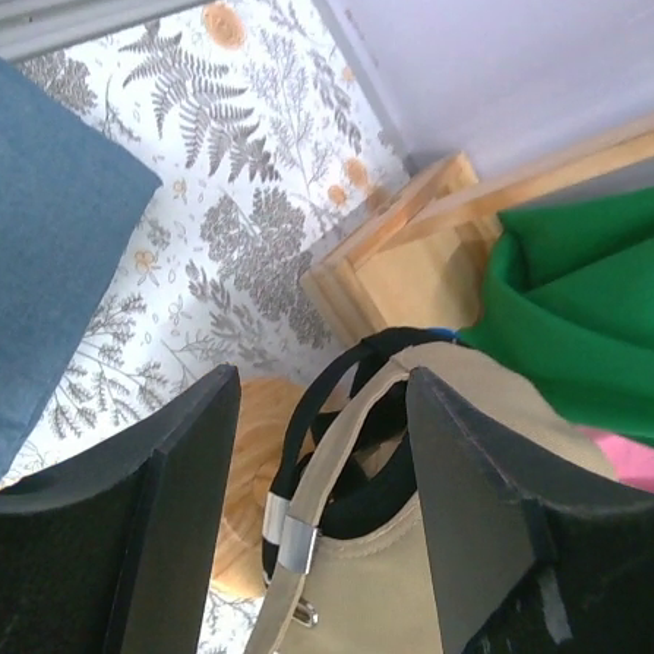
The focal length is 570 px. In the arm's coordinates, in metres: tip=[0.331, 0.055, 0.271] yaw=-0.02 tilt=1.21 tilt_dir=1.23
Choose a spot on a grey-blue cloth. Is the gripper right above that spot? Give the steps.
Grey-blue cloth: pixel (2, 207)
Where the gripper would land: (47, 412)
Offset right in the picture ≈ -0.043 m
Offset up in the picture ≈ 0.114 m
Picture right, in the arm's axes = (cos(yaw), sin(yaw)) = (cos(-0.02), sin(-0.02)) = (1.000, -0.020)
Picture up, in the arm's axes = (-sin(yaw), cos(yaw)) = (0.020, 1.000)
Move = offset right × picture right + offset up × picture up = -0.043 × (1.000, -0.020) + 0.114 × (0.020, 1.000) = (-0.041, 0.115) m
Goal = tip + move = (0.331, 0.055) + (-0.041, 0.115) = (0.290, 0.170) m
Distance to move = √((-0.041)² + 0.115²) = 0.122 m
Lined up (within 0.02 m)? 0.122 ≥ 0.02, so no
